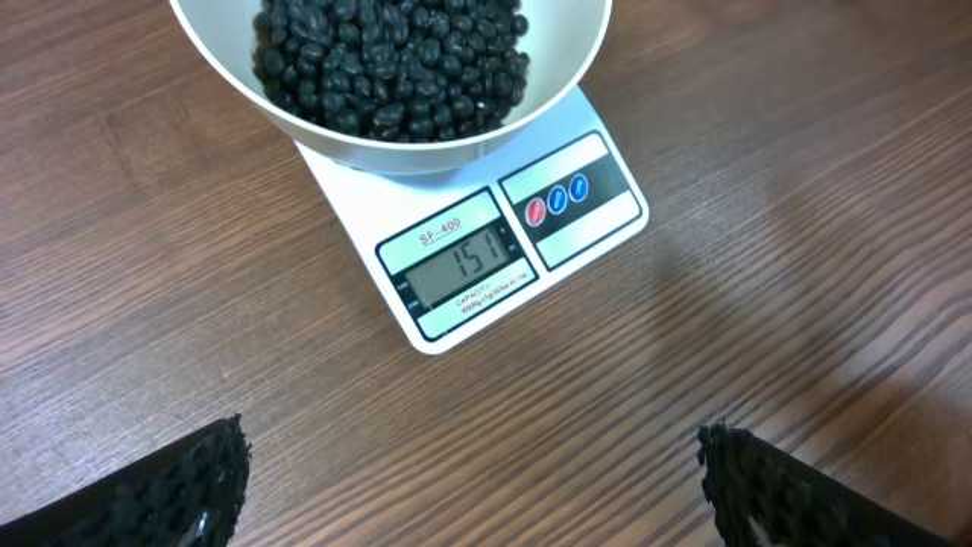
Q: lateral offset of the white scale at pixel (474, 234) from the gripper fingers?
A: left: 0.6 cm
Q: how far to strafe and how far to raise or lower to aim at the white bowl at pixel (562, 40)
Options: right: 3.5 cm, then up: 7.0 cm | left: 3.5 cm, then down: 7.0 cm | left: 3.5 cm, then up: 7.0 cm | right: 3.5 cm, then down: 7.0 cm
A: right: 3.5 cm, then up: 7.0 cm
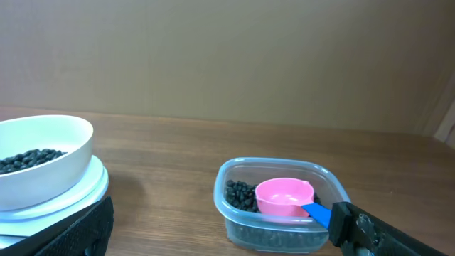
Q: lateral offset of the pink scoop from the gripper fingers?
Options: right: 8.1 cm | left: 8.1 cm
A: right: 8.1 cm
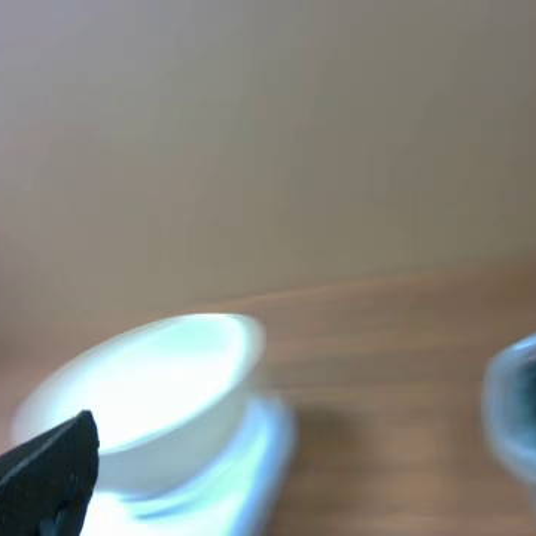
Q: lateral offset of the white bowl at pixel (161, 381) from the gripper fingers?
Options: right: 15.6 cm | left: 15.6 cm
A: left: 15.6 cm
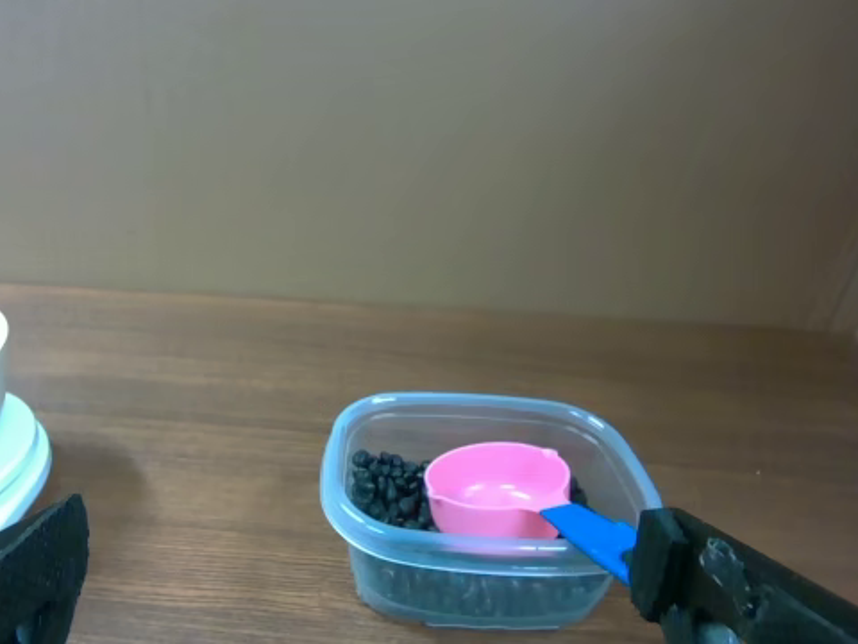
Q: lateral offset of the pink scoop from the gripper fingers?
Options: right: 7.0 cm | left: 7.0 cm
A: right: 7.0 cm
